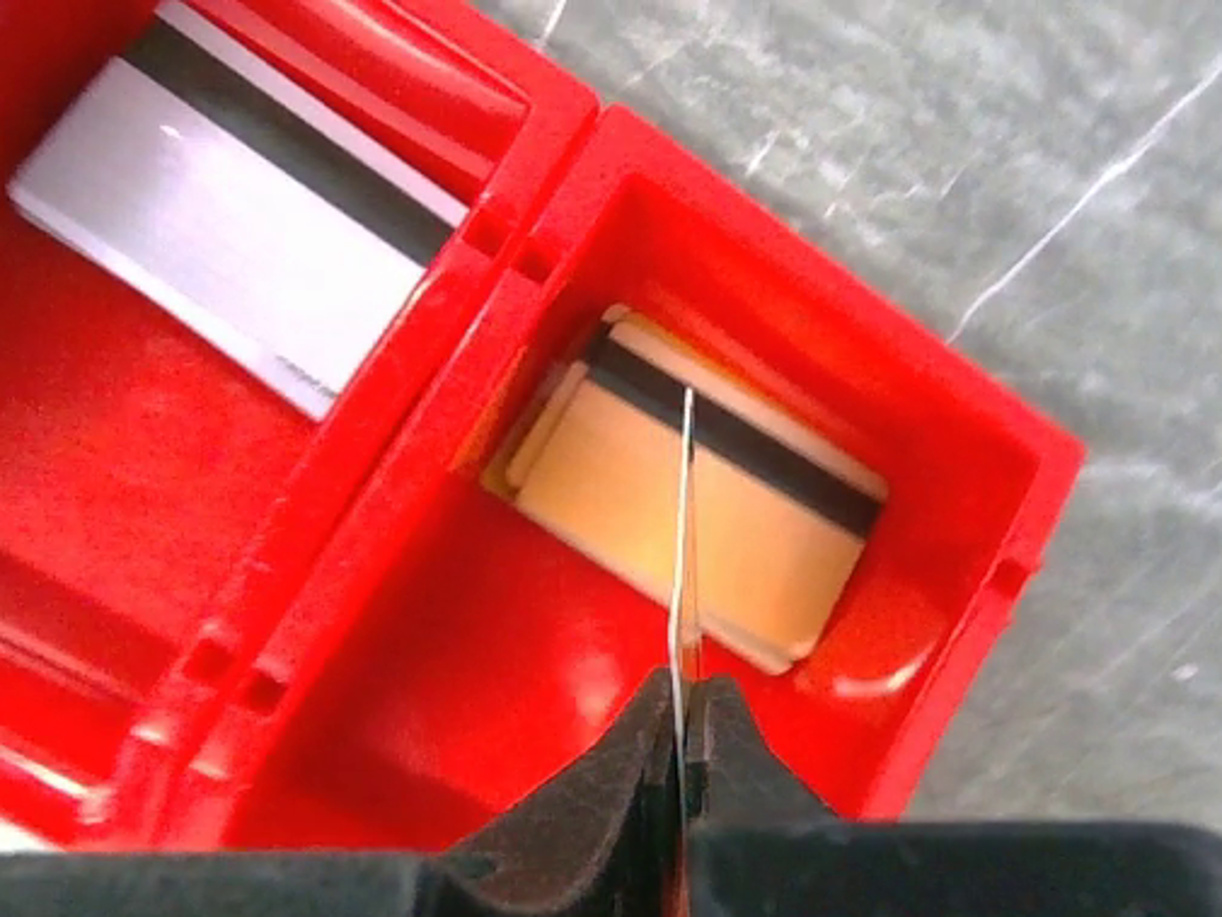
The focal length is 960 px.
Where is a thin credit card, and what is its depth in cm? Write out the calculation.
Position in the image: (197, 170)
Edge pixels: (163, 305), (312, 97)
Span in pixels = sqrt((312 - 163)^2 + (305 - 97)^2) = 256 px
True span ≈ 5.8 cm
Depth = focal length * true span / span in pixels = 960 * 5.8 / 256 = 21.8 cm
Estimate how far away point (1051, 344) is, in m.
0.287
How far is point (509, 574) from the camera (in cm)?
24.4
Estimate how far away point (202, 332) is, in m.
0.212
